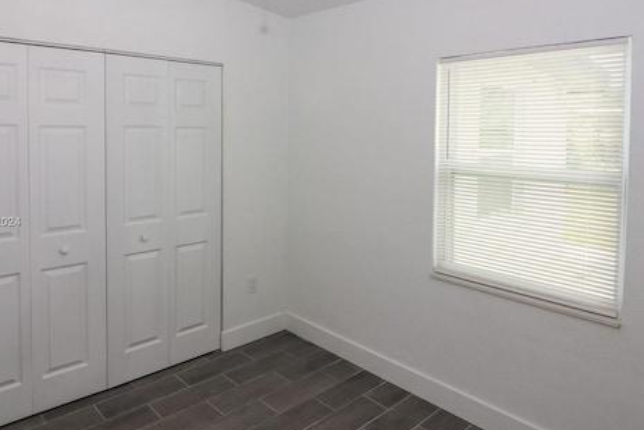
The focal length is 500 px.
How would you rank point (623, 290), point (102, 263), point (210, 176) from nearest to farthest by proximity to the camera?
point (623, 290)
point (102, 263)
point (210, 176)

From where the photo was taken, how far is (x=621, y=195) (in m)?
2.30

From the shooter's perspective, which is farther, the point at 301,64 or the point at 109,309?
the point at 301,64

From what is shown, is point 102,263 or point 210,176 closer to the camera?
point 102,263

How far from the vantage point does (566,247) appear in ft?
8.17

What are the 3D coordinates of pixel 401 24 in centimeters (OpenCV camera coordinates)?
(47, -115, 308)

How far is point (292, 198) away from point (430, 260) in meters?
1.32

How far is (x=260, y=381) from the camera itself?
10.5 ft

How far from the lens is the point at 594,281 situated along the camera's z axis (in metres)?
2.41

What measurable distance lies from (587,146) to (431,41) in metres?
1.05

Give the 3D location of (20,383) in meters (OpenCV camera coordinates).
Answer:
(-1.65, 0.92, 2.61)

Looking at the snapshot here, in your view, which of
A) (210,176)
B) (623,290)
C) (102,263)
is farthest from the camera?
(210,176)

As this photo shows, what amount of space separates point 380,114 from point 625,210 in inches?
58.2

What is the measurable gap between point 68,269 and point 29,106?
92 centimetres

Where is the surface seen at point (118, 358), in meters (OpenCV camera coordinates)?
(-1.27, 0.89, 3.03)

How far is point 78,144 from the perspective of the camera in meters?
2.75

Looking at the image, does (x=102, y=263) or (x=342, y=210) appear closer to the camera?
(x=102, y=263)

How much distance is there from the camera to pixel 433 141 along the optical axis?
2.95 m

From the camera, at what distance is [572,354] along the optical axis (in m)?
2.47

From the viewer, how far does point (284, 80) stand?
3.84 meters

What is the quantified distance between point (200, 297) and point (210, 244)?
376 millimetres

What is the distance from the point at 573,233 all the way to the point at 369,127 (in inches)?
54.5

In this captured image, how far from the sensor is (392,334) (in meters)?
3.26
